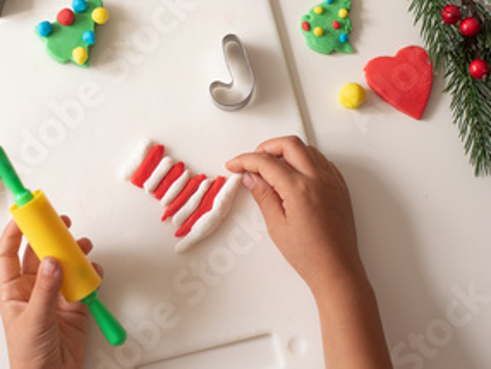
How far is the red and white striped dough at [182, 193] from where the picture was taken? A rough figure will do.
Close to 70 centimetres.
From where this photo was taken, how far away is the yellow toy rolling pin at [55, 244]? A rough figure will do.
64 centimetres from the camera.
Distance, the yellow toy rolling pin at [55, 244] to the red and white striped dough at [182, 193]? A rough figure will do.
Somewhere around 11 centimetres.
